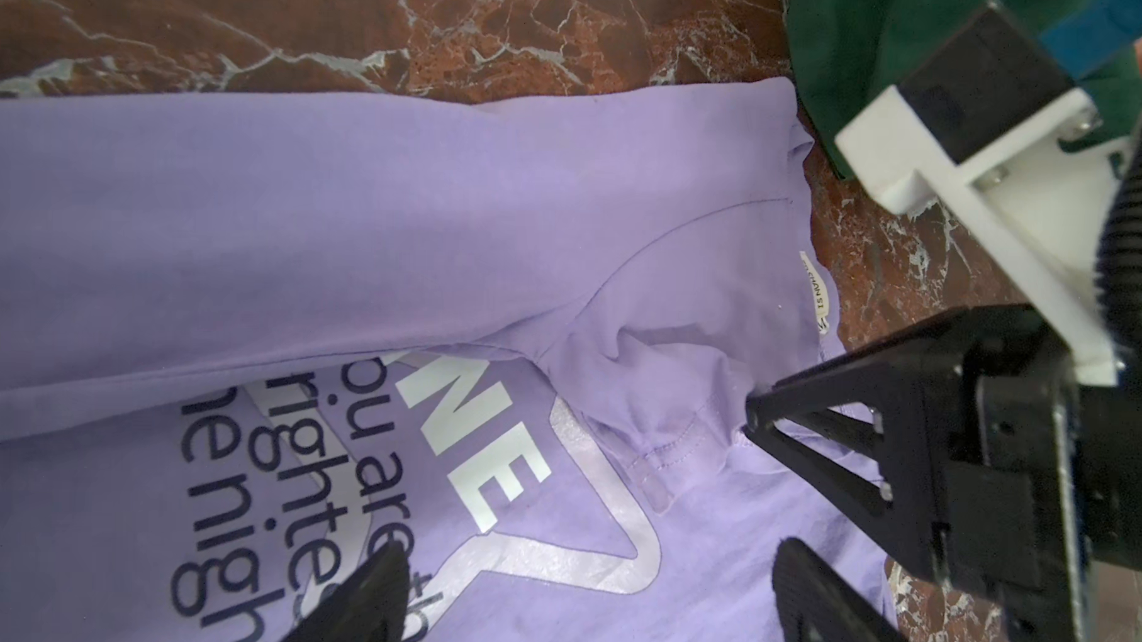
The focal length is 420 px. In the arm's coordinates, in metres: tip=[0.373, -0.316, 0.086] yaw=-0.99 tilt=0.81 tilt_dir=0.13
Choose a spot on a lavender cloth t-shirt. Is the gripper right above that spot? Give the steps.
Lavender cloth t-shirt: at (228, 240)
Where the gripper would land: (508, 518)
Error right in the picture ≈ -0.096 m
Error up in the picture ≈ 0.085 m
Picture right, in the arm's axes = (cos(yaw), sin(yaw)) = (cos(-0.99), sin(-0.99)) = (0.549, -0.836)
Picture up, in the arm's axes = (-sin(yaw), cos(yaw)) = (0.836, 0.549)
Move = error right · picture right + error up · picture up = -0.096 · (0.549, -0.836) + 0.085 · (0.836, 0.549) = (0.018, 0.127) m
Goal = tip + move = (0.373, -0.316) + (0.018, 0.127) = (0.391, -0.189) m
Length of the move = √(0.018² + 0.127²) = 0.128 m
Lined up (within 0.02 m)? 0.128 ≥ 0.02, so no
